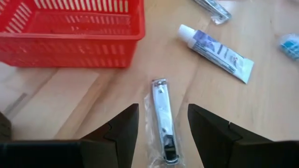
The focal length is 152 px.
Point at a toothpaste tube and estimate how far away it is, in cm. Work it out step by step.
Position in the image: (216, 50)
Edge pixels: (179, 27), (250, 73)
Size in pixels = √((250 − 179)² + (73 − 27)²) = 85 px
True size ≈ 10.2 cm
Depth = focal length × true size ÷ size in pixels = 152 × 10.2 ÷ 85 = 18.2 cm
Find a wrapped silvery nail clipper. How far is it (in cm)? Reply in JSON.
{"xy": [160, 118], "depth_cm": 14.0}
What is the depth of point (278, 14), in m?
0.246
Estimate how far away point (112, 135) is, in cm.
6.3
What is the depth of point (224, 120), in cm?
7.7
